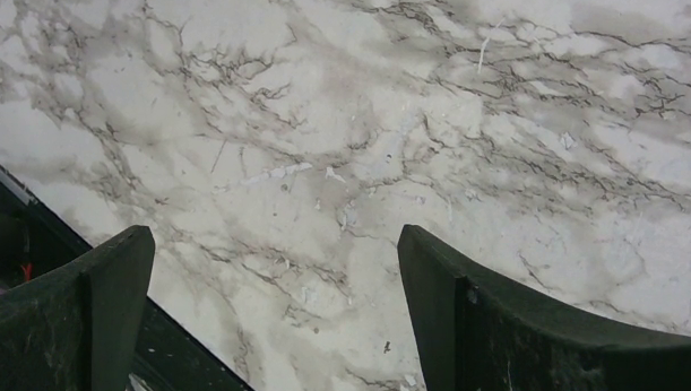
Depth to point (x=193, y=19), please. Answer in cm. 40.8 cm
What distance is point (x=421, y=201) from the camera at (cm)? 35.2 cm
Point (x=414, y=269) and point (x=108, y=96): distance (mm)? 395 mm
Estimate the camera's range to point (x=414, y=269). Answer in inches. 5.4 in
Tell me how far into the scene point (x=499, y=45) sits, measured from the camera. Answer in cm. 34.0 cm
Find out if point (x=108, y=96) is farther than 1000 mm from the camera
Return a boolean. False
